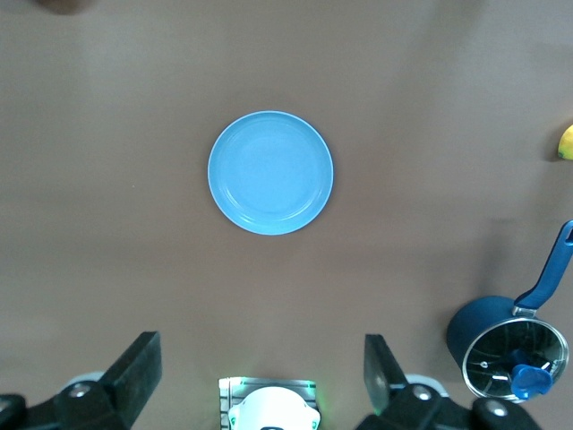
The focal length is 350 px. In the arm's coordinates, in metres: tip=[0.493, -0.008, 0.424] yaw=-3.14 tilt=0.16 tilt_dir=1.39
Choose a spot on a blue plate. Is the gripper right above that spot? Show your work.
Blue plate: at (271, 174)
Spot straight below the gripper: (286, 183)
Error right in the picture ≈ -0.024 m
Error up in the picture ≈ 0.015 m
Picture right, in the arm's axes = (cos(yaw), sin(yaw)) = (cos(-3.14), sin(-3.14)) = (-1.000, -0.002)
Picture up, in the arm's axes = (-sin(yaw), cos(yaw)) = (0.002, -1.000)
Move = error right × picture right + error up × picture up = -0.024 × (-1.000, -0.002) + 0.015 × (0.002, -1.000) = (0.024, -0.015) m
Goal = tip + move = (0.493, -0.008) + (0.024, -0.015) = (0.517, -0.023) m
Distance to move = √(0.024² + (-0.015)²) = 0.028 m
Lined up (within 0.02 m)? 0.028 ≥ 0.02, so no
